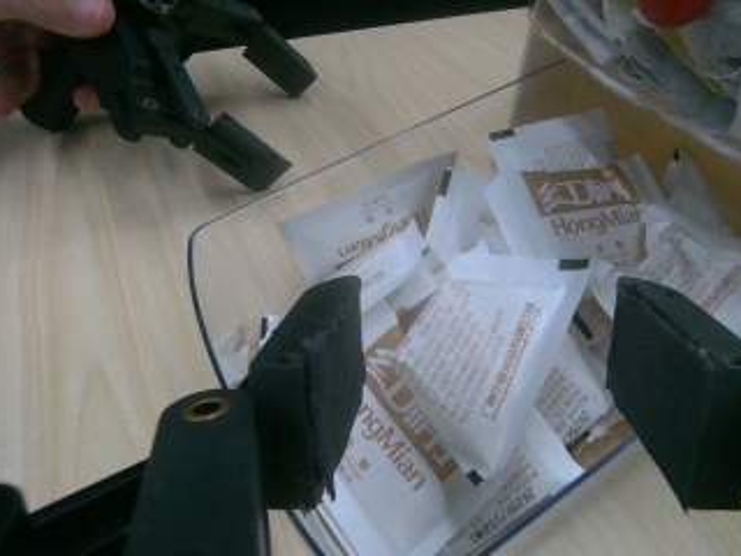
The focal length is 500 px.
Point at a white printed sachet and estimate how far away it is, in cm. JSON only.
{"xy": [480, 346], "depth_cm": 14.3}
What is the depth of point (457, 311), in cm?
15.3
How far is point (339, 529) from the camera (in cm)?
13.4
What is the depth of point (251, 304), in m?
0.201
